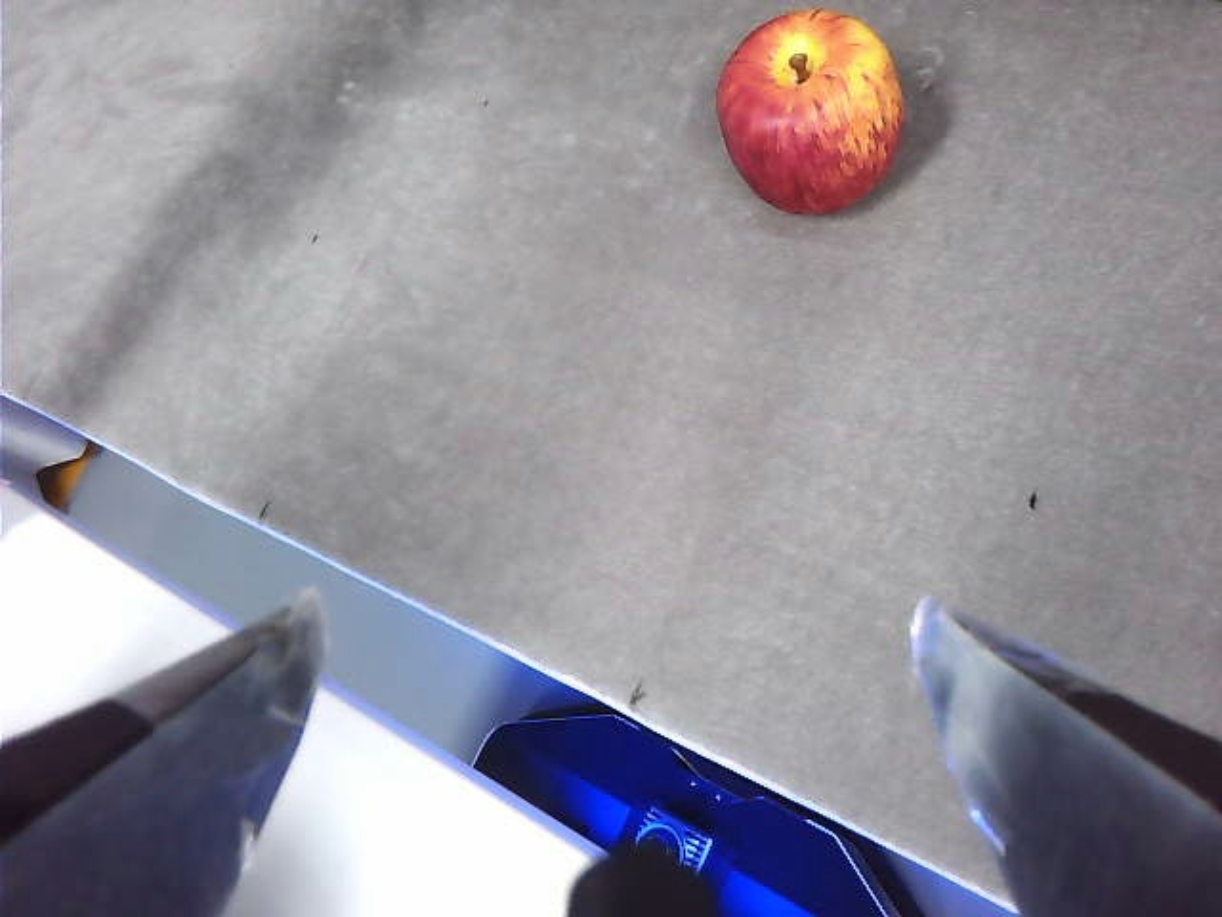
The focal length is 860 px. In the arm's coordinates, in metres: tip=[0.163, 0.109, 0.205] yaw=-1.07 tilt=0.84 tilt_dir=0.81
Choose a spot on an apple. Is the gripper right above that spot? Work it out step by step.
Apple: at (808, 90)
Where the gripper would land: (800, 748)
Error right in the picture ≈ 0.028 m
Error up in the picture ≈ 0.229 m
Picture right, in the arm's axes = (cos(yaw), sin(yaw)) = (cos(-1.07), sin(-1.07)) = (0.480, -0.877)
Picture up, in the arm's axes = (-sin(yaw), cos(yaw)) = (0.877, 0.480)
Move = error right · picture right + error up · picture up = 0.028 · (0.480, -0.877) + 0.229 · (0.877, 0.480) = (0.214, 0.085) m
Goal = tip + move = (0.163, 0.109) + (0.214, 0.085) = (0.377, 0.194) m
Distance to move = √(0.214² + 0.085²) = 0.230 m
Lined up (within 0.02 m)? 0.230 ≥ 0.02, so no
